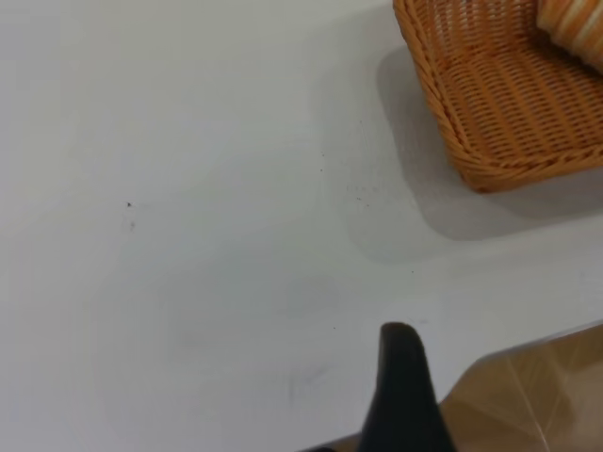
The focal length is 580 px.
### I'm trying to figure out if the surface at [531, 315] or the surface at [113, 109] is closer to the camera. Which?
surface at [531, 315]

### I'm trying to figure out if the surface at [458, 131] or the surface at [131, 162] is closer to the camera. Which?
surface at [458, 131]

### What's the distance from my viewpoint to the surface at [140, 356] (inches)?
17.0

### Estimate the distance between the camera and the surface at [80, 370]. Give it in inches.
16.9

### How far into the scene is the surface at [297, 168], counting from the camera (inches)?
19.4

